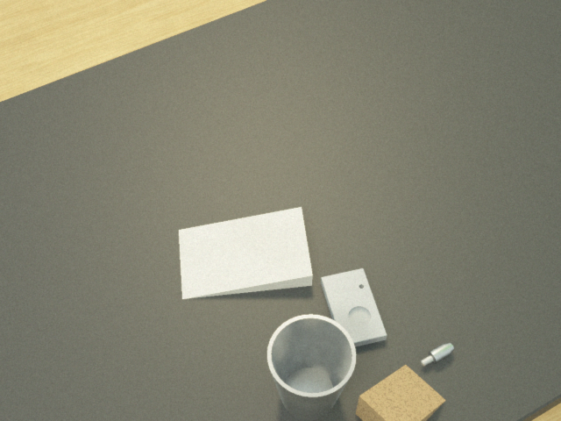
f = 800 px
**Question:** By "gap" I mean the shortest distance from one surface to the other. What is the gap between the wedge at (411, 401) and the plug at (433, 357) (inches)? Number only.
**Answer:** 0.4

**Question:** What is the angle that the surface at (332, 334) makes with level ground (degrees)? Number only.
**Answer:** 82

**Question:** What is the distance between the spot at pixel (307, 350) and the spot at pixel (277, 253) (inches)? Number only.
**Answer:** 4.3

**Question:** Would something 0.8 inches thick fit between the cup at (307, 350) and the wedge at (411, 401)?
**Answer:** no

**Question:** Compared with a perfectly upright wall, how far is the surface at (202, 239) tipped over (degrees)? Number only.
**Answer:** 81

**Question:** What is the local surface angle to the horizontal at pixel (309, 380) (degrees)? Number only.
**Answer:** 0

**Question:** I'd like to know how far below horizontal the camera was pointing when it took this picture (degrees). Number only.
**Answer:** 56

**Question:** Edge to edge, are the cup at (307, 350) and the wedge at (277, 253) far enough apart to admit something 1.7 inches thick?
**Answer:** yes

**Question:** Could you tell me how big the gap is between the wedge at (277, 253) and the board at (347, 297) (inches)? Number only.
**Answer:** 0.3

